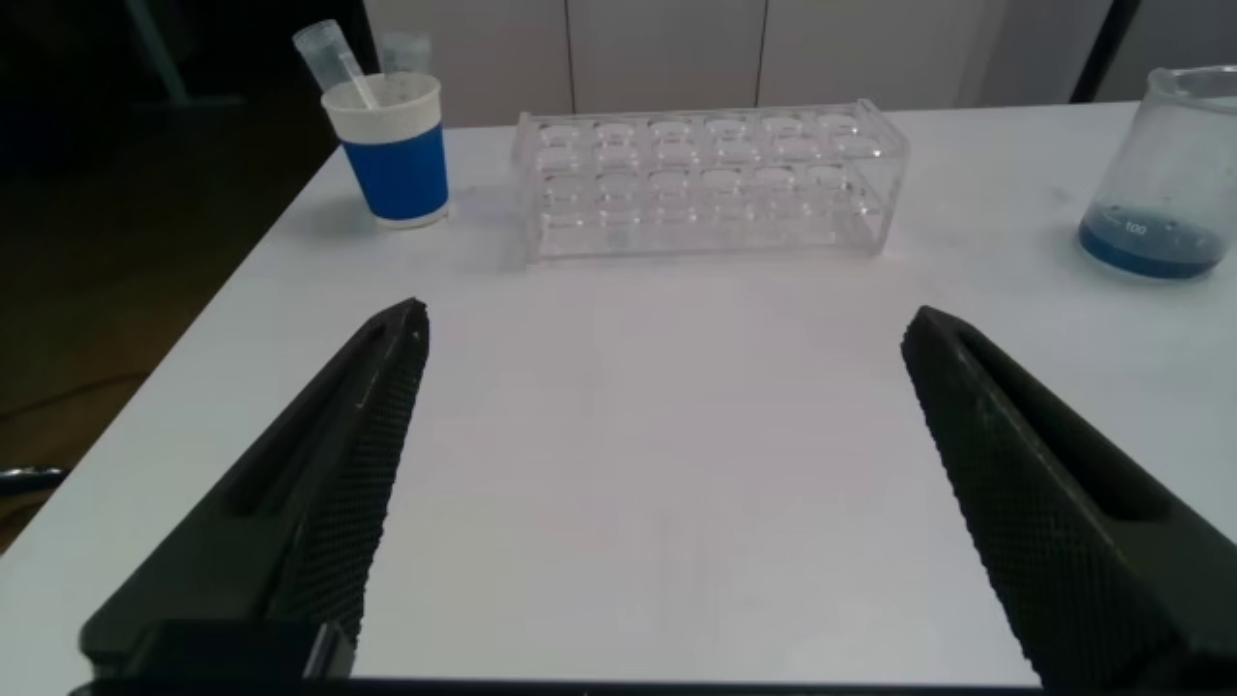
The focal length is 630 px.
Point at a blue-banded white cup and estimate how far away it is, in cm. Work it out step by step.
Pixel: (389, 134)
Edge pixels: (379, 75), (391, 227)
Apparent size = sqrt((391 - 379)**2 + (227 - 75)**2) = 152 px
Physical size ~ 10.6 cm
Distance = focal length * physical size / apparent size = 630 * 10.6 / 152 = 43.9 cm
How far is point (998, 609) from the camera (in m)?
0.231
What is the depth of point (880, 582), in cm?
24.1
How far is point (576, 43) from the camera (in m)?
1.303
